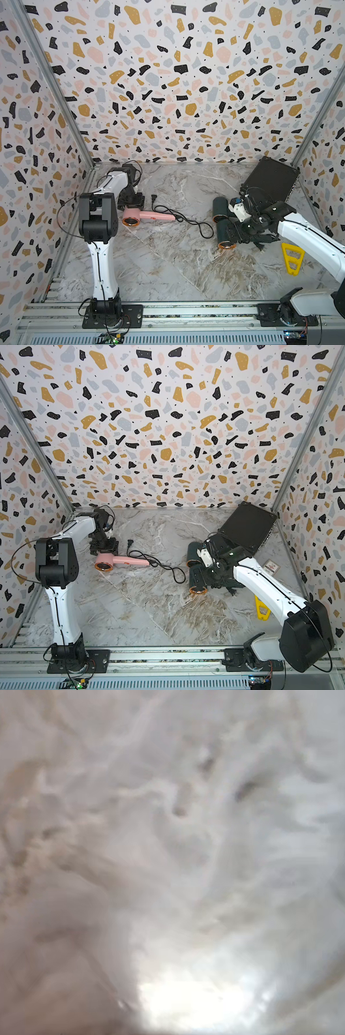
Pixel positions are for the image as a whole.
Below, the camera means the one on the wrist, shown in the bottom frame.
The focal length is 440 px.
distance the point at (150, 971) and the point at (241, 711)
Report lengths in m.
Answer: 0.050m
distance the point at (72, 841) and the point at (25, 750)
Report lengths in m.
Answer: 0.018m
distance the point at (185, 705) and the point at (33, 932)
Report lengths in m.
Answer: 0.047m
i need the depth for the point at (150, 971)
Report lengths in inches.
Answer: 3.9in
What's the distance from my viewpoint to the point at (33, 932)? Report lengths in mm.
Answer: 86mm
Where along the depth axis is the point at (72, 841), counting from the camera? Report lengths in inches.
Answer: 3.2in
